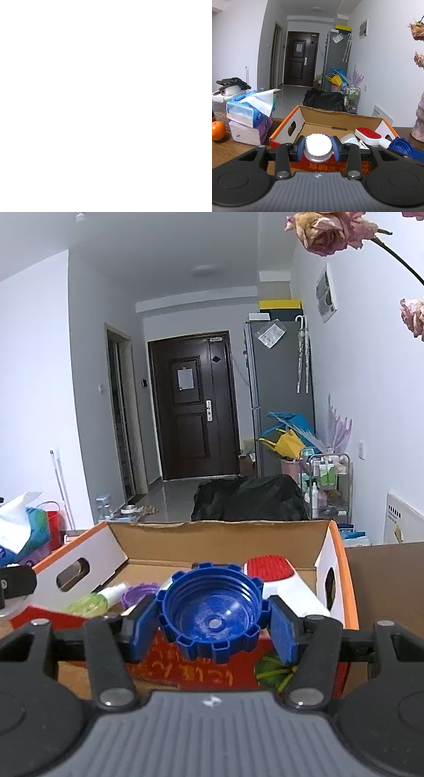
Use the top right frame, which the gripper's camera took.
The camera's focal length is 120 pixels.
Operator: Looking at this photo, is the white ribbed lid at (318, 145) farther from the camera than the blue cap at (402, 145)?
Robot: No
Operator: In terms of depth, which comes first from the camera: the lidded food container at (219, 106) or the open cardboard box at (344, 119)?
Robot: The lidded food container
Operator: what depth is the red-and-white lint brush at (369, 135) at
I need it in cm.
Robot: 33.8 cm
Operator: Find the depth of the spot at pixel (334, 50). I need it in cm.
Robot: 265.6 cm
